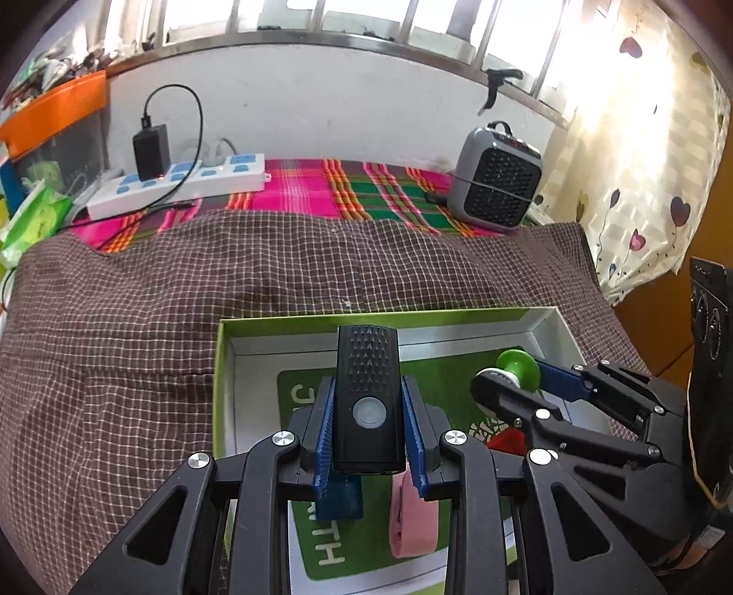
Figure out whether pixel (293, 536) or pixel (460, 462) is nearer the camera.
Pixel (460, 462)

Pixel (593, 218) nearer to the lens than pixel (301, 227)? Answer yes or no.
No

Can you measure pixel (301, 227) to pixel (334, 220) (inches)?
1.4 inches

Figure out whether pixel (334, 220) or pixel (547, 164) is nearer the camera.
Pixel (334, 220)

